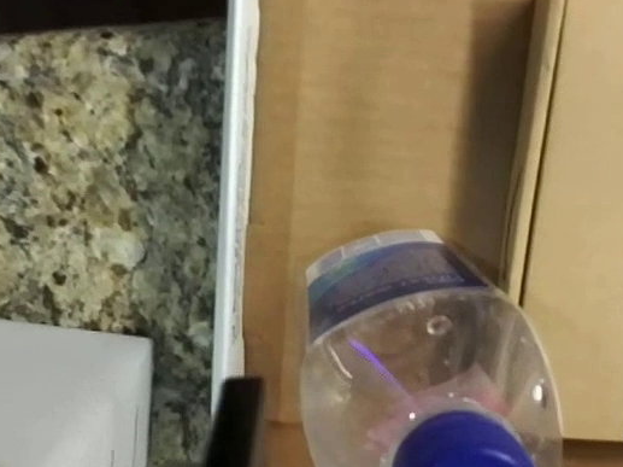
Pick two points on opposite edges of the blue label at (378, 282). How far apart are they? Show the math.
Actual span ≈ 4.9 cm
Endpoints: (308, 304), (457, 258)
Apparent span = √((457 - 308)² + (304 - 258)²) = 156 px
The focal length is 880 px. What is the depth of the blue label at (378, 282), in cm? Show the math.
Distance = focal length · actual span / apparent span = 880 · 4.9 / 156 = 27.6 cm
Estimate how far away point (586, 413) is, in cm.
33.6
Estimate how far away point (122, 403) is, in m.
0.292
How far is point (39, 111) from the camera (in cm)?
32.5
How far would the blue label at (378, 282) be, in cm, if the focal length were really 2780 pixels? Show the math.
Distance = focal length · actual span / apparent span = 2780 · 4.9 / 156 = 87.3 cm
